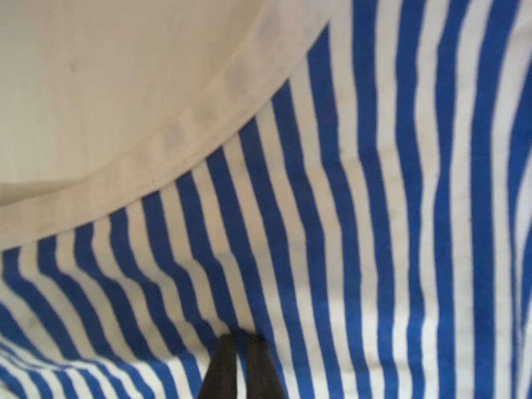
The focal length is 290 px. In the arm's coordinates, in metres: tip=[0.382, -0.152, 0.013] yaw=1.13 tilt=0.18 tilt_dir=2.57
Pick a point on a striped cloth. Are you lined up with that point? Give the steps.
Striped cloth: at (417, 224)
Going straight down, the gripper lands at: (240, 351)
Gap right in the image ≈ 0.049 m
Gap up in the image ≈ 0.043 m
Image right, in the arm's axes = (cos(yaw), sin(yaw)) = (cos(1.13), sin(1.13)) = (0.427, 0.904)
Image up, in the arm's axes = (-sin(yaw), cos(yaw)) = (-0.904, 0.427)
Move = gap right × image right + gap up × image up = 0.049 × (0.427, 0.904) + 0.043 × (-0.904, 0.427) = (-0.018, 0.063) m
Target = tip + move = (0.382, -0.152) + (-0.018, 0.063) = (0.364, -0.089) m
Length of the move = √((-0.018)² + 0.063²) = 0.066 m
Lined up (within 0.02 m)? 0.066 ≥ 0.02, so no
